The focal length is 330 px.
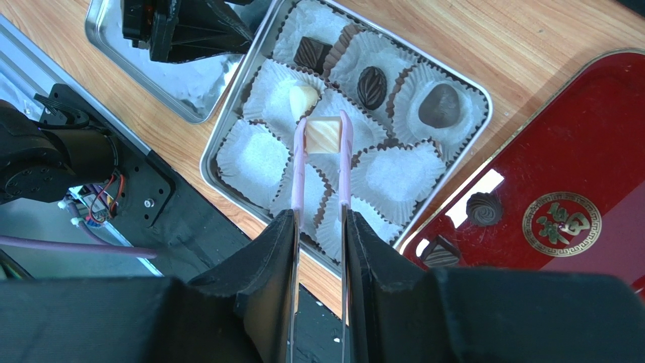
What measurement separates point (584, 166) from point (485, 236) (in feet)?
0.30

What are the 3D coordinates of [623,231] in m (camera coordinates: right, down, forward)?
(0.239, 0.040, 0.253)

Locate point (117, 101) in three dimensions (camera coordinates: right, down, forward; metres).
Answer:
(-0.235, -0.092, 0.378)

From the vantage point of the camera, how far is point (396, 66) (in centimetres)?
27.4

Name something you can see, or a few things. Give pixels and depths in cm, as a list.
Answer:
- red tray (605,136): 24.5 cm
- tin (477,136): 24.9 cm
- square cream chocolate (323,134): 16.9 cm

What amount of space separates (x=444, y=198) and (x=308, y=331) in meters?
0.20

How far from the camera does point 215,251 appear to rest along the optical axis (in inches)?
14.59

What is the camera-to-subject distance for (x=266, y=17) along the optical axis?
26.9 cm

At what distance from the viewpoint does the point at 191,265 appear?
38.1cm

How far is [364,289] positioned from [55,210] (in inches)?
20.35

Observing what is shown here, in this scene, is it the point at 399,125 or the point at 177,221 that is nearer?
the point at 399,125

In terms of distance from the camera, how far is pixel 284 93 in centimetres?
30.5

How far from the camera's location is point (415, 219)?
0.873 feet

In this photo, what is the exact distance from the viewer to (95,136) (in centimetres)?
35.3

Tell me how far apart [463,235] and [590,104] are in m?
0.14

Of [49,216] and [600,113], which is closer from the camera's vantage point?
[600,113]

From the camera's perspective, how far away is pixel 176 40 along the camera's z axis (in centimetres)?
22.3

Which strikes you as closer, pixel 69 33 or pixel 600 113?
pixel 600 113
